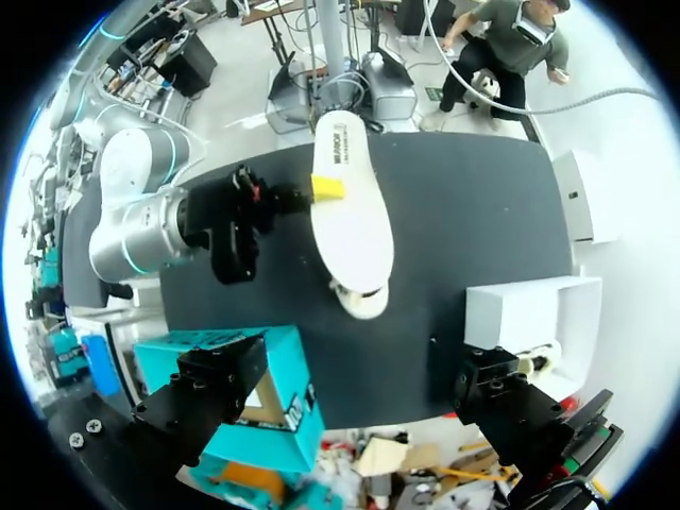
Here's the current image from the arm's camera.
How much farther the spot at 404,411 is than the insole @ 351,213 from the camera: 7.6 inches.
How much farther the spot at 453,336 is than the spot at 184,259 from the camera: 8.4 inches.
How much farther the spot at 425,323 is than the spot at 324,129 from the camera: 6.9 inches.
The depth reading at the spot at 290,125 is 41.5 inches.
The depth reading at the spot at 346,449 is 40.1 inches.
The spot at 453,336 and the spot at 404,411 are 8.4 inches apart.
